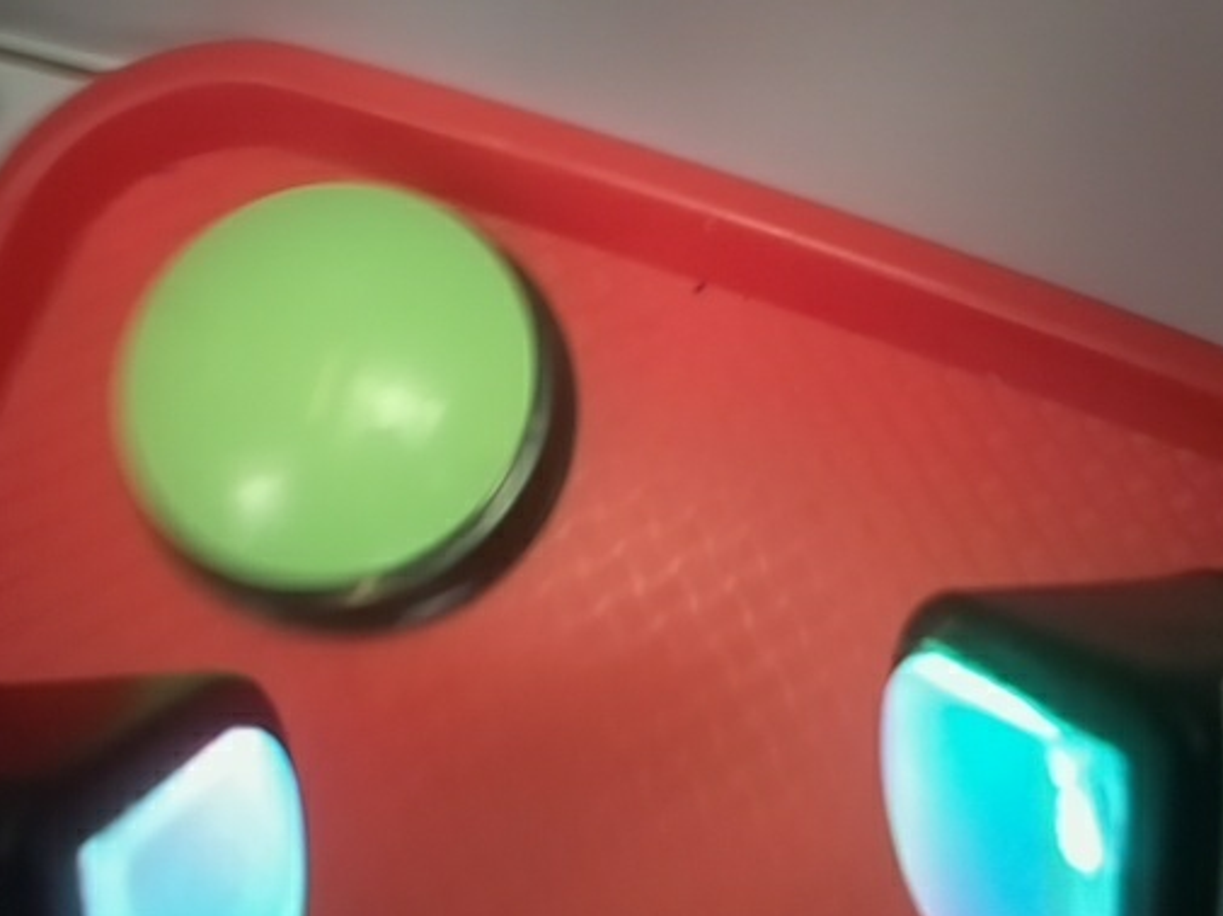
With respect to the green button, does the red tray at pixel 587,786 appear down or up in the frame?

down

The green button stays put; if you carried the red tray at pixel 587,786 there, would you move it right or left across the image?

left

Is the green button too wide for the robot's fingers, which open to 3 centimeters? True or false?

True

